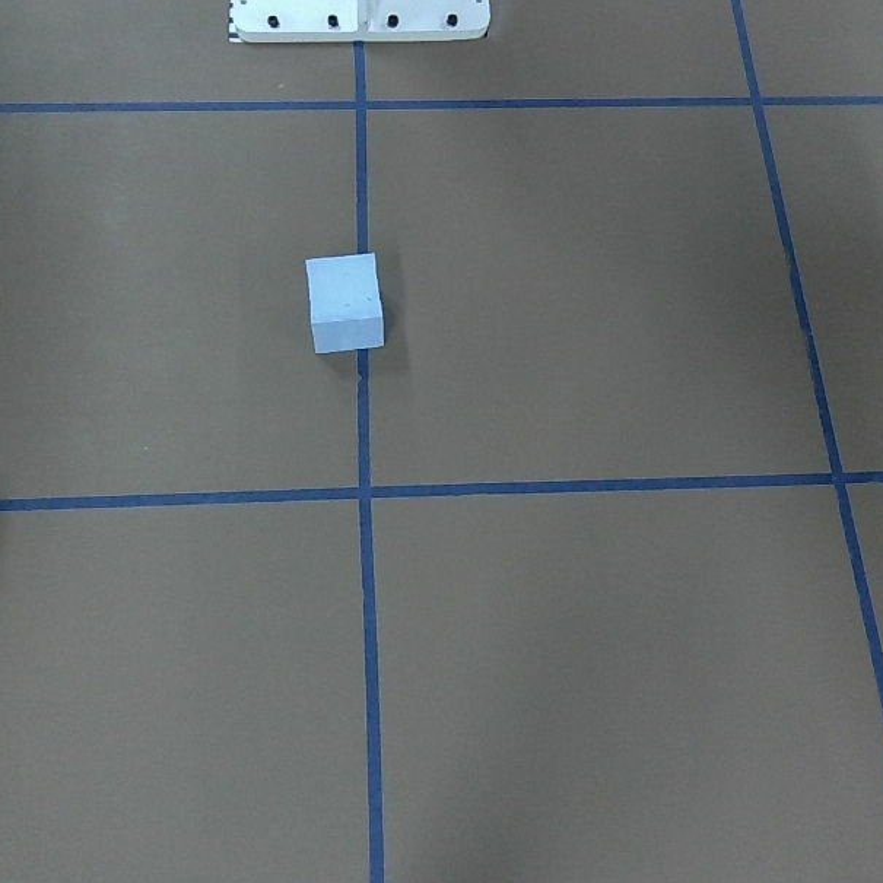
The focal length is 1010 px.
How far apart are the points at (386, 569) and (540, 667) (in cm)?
14.3
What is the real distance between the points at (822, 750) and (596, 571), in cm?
21.1
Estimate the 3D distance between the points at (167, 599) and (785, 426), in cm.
53.8
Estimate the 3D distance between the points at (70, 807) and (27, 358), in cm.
36.8
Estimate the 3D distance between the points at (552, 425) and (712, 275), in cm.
21.8
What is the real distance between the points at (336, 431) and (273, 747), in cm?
25.4
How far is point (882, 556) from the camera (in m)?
0.833
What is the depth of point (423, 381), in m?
0.877
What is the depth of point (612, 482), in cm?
84.6
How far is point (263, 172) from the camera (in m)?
0.962
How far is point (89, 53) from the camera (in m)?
1.010
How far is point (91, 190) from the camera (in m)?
0.940
